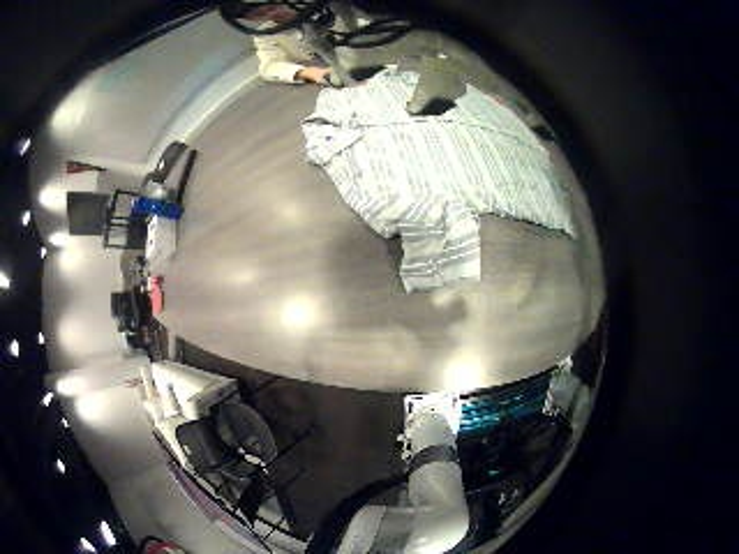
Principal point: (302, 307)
Which is further off, pixel 206,388 or pixel 329,278? Return JSON.
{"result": "pixel 206,388"}
Determine whether pixel 195,259 or pixel 386,259 is closer to the camera. Return JSON.
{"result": "pixel 386,259"}
What's the straight distance from pixel 329,278 over to pixel 386,259 (millimeters)? A rough figure will do. Return JSON.
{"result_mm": 107}
Quick one: depth of pixel 442,225 (millimeters)? A rough figure will do. Return JSON.
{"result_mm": 182}
